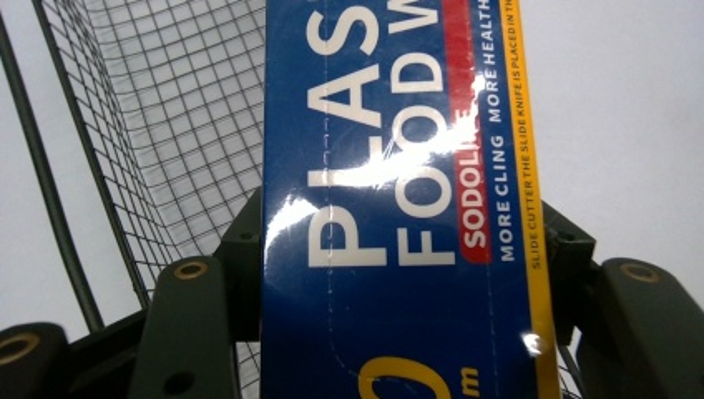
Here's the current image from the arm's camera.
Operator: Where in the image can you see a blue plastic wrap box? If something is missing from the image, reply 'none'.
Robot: (399,200)
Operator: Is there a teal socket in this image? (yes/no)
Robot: No.
